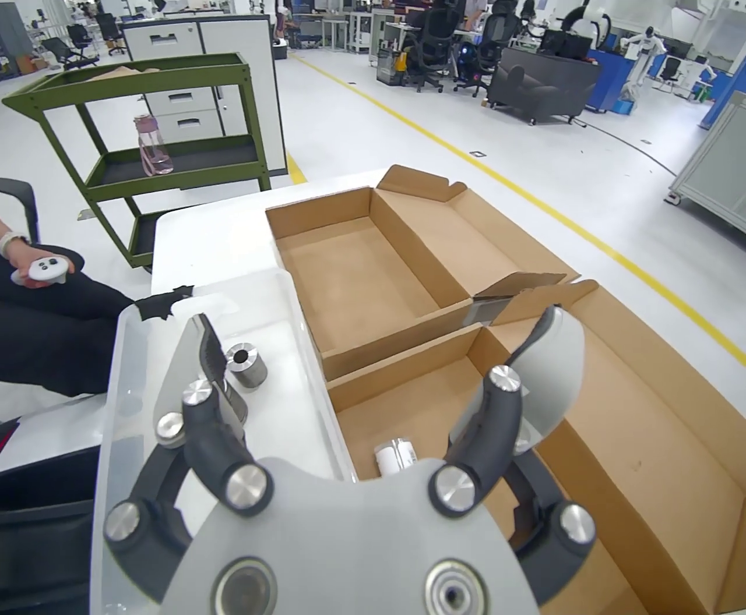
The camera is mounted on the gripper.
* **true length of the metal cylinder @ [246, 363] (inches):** 2.4
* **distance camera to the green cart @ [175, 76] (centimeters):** 78.5
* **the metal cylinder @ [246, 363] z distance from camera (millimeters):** 320
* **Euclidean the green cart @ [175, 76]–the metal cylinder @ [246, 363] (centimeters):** 96.6
